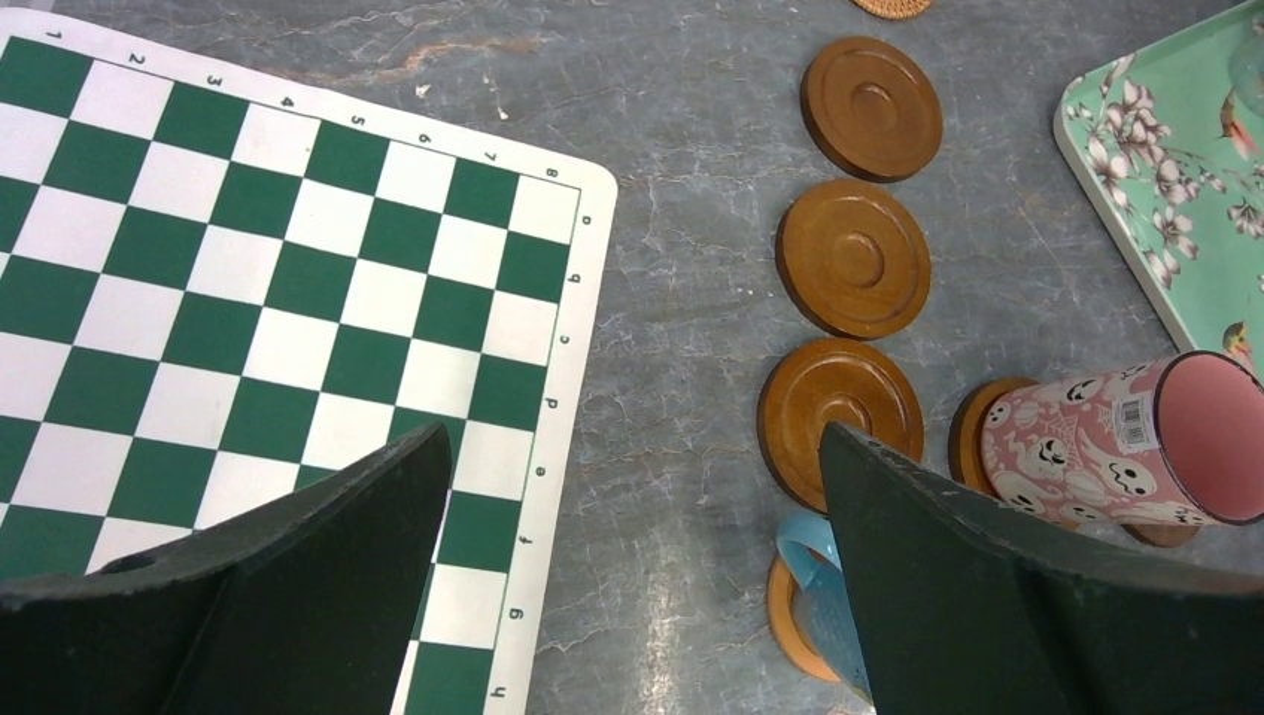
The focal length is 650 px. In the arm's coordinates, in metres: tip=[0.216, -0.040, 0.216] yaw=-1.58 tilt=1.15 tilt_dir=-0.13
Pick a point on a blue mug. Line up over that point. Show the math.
Blue mug: pixel (805, 535)
Spot straight below the gripper: (538, 488)
Error right in the image ≈ 0.110 m
Error up in the image ≈ -0.024 m
Image right, in the arm's axes = (cos(yaw), sin(yaw)) = (cos(-1.58), sin(-1.58)) = (-0.009, -1.000)
Image up, in the arm's axes = (-sin(yaw), cos(yaw)) = (1.000, -0.009)
Move = error right * image right + error up * image up = 0.110 * (-0.009, -1.000) + (-0.024) * (1.000, -0.009) = (-0.025, -0.110) m
Goal = tip + move = (0.216, -0.040) + (-0.025, -0.110) = (0.191, -0.150) m
Length of the move = sqrt((-0.025)^2 + (-0.110)^2) = 0.113 m
Lined up to begin with (within 0.02 m)? 0.113 >= 0.02, so no
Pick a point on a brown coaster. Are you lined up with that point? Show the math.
Brown coaster: pixel (853, 253)
Spot straight below the gripper: (538, 488)
Error right in the image ≈ 0.200 m
Error up in the image ≈ 0.154 m
Image right, in the arm's axes = (cos(yaw), sin(yaw)) = (cos(-1.58), sin(-1.58)) = (-0.009, -1.000)
Image up, in the arm's axes = (-sin(yaw), cos(yaw)) = (1.000, -0.009)
Move = error right * image right + error up * image up = 0.200 * (-0.009, -1.000) + 0.154 * (1.000, -0.009) = (0.152, -0.201) m
Goal = tip + move = (0.216, -0.040) + (0.152, -0.201) = (0.368, -0.241) m
Length of the move = sqrt(0.152^2 + (-0.201)^2) = 0.252 m
Lined up (within 0.02 m)? 0.252 >= 0.02, so no
